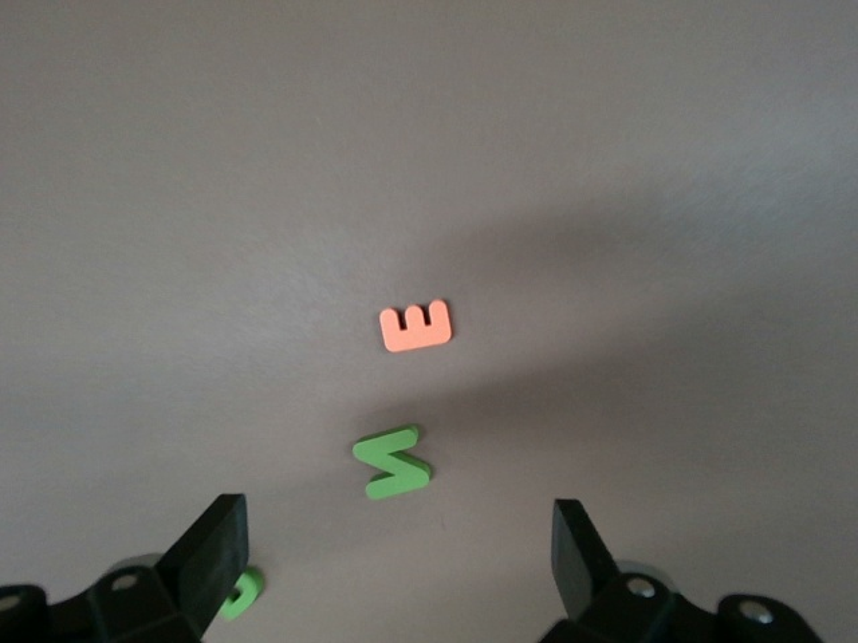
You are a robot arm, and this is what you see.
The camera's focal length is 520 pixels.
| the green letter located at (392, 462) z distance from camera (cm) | 25.0 |
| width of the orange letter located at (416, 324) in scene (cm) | 2.1 |
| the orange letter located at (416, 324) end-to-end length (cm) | 3.3 |
